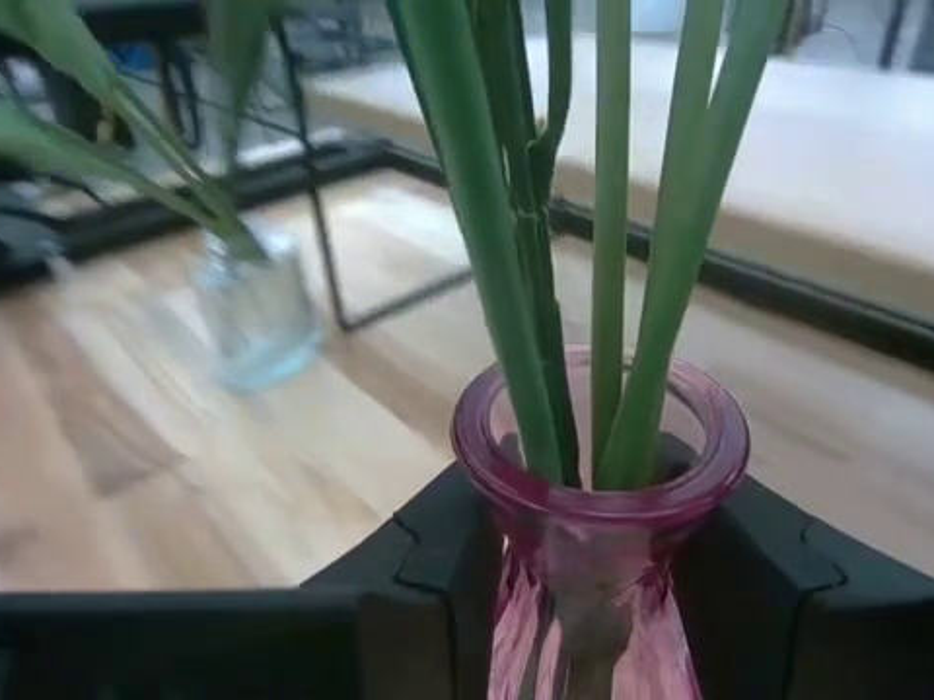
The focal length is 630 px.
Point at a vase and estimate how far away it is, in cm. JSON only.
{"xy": [255, 302], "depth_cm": 35.0}
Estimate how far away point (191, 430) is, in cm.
32.6
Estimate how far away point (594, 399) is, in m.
0.087
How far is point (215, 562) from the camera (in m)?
0.257
